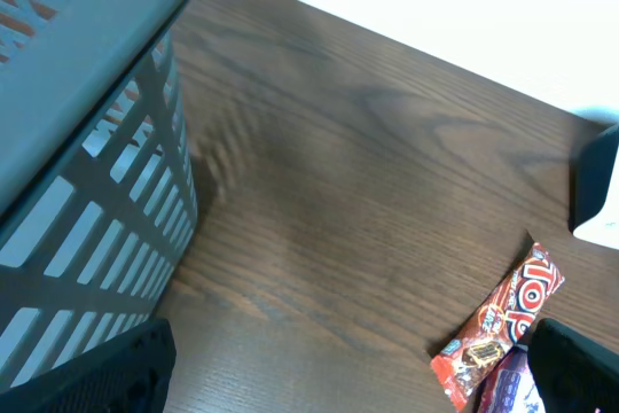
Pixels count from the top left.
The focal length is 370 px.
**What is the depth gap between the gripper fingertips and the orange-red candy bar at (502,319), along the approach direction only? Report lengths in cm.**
Approximately 19.5 centimetres.

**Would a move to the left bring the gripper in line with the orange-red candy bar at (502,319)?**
no

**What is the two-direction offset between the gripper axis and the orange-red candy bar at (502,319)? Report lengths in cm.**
Right 14.3 centimetres and down 17.4 centimetres.

